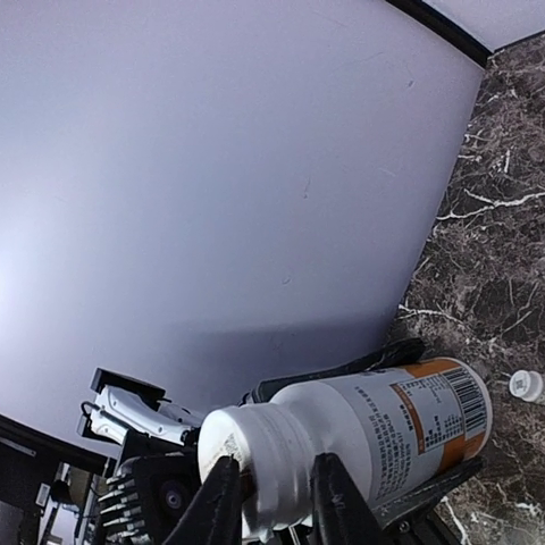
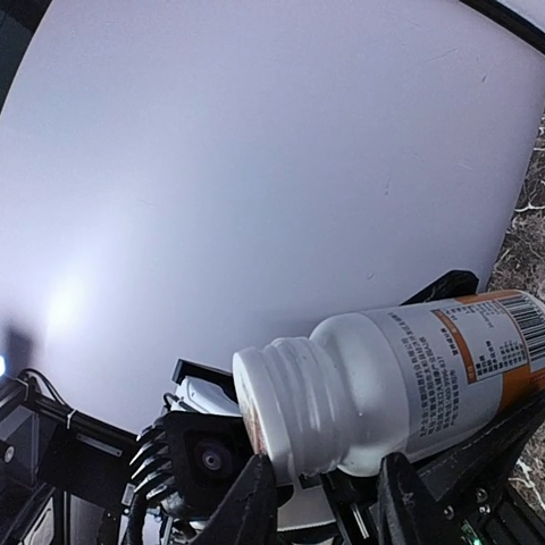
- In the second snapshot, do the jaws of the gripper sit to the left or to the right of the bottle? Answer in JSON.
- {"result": "left"}
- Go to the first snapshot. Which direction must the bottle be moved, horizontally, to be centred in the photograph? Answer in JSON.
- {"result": "left"}
